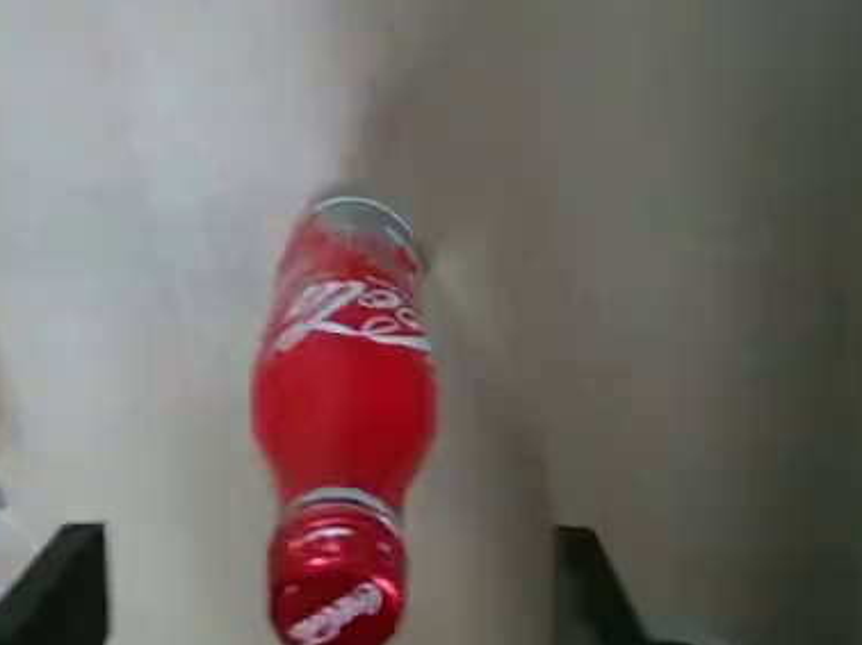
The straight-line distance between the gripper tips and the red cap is 2.2 centimeters.
